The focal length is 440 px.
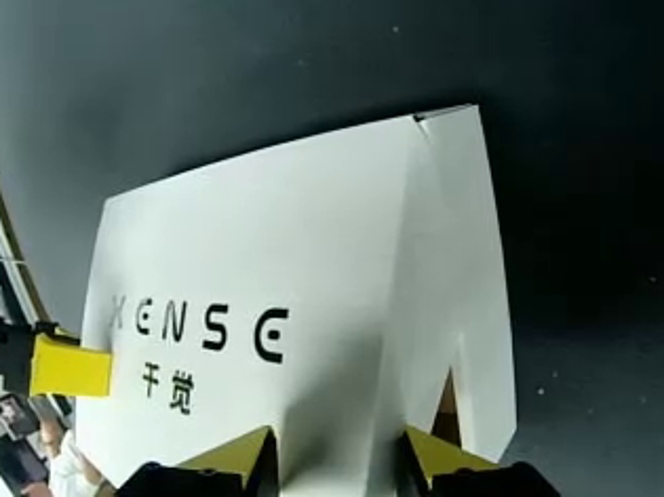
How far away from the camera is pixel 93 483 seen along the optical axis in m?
1.872

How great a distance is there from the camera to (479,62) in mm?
133

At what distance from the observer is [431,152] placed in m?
0.121

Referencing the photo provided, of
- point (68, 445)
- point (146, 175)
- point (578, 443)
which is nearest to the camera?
point (578, 443)

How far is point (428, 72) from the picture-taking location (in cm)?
14.5

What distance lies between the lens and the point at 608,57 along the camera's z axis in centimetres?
10.8

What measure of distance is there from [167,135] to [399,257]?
190 millimetres

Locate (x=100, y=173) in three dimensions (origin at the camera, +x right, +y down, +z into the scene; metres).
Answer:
(-0.182, -0.060, 0.313)

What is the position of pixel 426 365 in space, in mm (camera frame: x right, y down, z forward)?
(26, 32, 116)

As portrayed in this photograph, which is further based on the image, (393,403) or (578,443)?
(578,443)

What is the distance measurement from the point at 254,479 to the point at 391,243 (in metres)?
0.064

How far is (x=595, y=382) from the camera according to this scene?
14.8 centimetres

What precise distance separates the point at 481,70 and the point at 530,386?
127mm

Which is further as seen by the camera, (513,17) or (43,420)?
(43,420)

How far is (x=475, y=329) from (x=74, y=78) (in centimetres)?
33.5

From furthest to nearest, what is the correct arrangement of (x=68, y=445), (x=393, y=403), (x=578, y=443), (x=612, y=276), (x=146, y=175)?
(x=68, y=445), (x=146, y=175), (x=578, y=443), (x=612, y=276), (x=393, y=403)

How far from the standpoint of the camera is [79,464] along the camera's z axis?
185.8 cm

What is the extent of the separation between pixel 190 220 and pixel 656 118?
17.3cm

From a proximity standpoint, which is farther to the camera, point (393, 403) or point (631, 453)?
point (631, 453)

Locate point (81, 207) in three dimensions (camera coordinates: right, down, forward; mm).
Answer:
(-231, -39, 362)

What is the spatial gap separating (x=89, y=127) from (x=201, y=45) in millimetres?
157

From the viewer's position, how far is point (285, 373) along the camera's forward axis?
0.125 meters

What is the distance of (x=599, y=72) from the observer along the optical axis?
111mm
